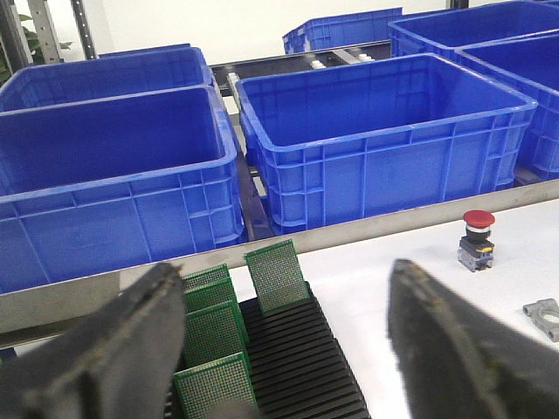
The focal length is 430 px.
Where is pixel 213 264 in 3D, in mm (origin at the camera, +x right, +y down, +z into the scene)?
(-100, 112, 642)

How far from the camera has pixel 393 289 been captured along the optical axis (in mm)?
104

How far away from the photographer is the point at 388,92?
0.909m

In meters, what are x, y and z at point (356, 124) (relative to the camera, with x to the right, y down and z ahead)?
(0.165, -0.142, 0.926)

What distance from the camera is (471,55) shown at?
85.9 cm

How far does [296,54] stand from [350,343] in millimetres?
1230

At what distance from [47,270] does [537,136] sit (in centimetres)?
79.1

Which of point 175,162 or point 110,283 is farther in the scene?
point 175,162

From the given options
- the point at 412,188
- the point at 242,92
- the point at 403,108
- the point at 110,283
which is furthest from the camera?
the point at 403,108

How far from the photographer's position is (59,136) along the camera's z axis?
80.4 centimetres

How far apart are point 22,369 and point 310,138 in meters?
0.867

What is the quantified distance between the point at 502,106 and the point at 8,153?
87.3cm

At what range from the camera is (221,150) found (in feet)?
2.263

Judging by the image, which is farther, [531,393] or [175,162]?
[175,162]

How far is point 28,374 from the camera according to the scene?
0.214ft

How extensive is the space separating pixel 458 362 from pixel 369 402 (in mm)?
382

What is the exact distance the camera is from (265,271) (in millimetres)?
504

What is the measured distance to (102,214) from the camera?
57.0cm

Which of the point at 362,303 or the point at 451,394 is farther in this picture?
the point at 362,303

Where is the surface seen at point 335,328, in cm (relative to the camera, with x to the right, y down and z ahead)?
(6.6, 16.5, 51.1)

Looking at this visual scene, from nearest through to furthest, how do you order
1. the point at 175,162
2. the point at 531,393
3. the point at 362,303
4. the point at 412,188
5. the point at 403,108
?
the point at 531,393, the point at 362,303, the point at 412,188, the point at 175,162, the point at 403,108

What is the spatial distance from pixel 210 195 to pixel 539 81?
83.9 cm

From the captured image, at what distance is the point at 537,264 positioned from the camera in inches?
22.53
